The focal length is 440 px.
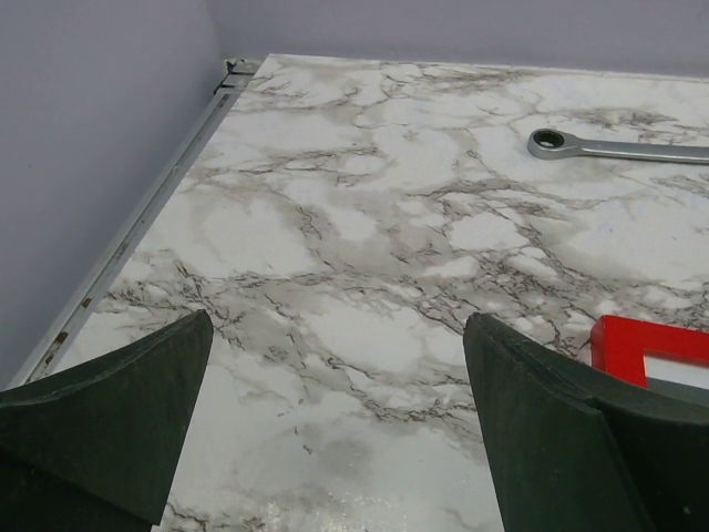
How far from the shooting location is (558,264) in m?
0.31

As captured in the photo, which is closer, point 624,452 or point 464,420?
point 624,452

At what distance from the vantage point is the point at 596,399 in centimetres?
7.5

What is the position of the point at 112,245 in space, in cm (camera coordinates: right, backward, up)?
(-20.8, -36.5, 2.2)

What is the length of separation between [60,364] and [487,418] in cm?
28.0

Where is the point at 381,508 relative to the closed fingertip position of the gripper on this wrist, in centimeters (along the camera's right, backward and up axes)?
(1.9, -7.2, -10.3)

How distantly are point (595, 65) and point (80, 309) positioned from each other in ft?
1.82

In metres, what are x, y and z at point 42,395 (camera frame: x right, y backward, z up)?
(-0.058, -0.079, -0.023)

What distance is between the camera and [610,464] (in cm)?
6.5

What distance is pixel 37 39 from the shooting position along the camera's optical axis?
30.2cm

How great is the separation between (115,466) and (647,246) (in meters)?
0.35

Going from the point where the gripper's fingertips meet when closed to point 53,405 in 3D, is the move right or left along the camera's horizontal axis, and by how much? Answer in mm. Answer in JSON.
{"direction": "left", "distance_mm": 46}

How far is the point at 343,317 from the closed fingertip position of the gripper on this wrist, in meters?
0.14

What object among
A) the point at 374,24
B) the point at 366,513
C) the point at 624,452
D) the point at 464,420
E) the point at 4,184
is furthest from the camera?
the point at 374,24

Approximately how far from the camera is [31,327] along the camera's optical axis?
0.32 m

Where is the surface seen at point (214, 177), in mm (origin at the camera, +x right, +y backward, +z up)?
(-127, -385, 83)

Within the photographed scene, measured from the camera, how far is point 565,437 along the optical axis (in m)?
0.08

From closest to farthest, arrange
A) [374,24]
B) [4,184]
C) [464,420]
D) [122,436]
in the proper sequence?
[122,436] → [464,420] → [4,184] → [374,24]

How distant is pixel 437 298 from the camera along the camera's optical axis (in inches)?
11.68

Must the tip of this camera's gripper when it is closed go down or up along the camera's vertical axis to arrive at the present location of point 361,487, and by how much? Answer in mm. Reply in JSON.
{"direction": "down", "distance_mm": 95}

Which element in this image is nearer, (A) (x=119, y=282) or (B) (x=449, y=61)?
(A) (x=119, y=282)

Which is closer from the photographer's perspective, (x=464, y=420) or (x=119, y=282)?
(x=464, y=420)

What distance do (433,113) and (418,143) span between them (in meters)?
0.05

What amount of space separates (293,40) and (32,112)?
0.31m

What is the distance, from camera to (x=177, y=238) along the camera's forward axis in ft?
1.12

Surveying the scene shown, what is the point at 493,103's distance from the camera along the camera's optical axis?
436mm

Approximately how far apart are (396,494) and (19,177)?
0.32 m
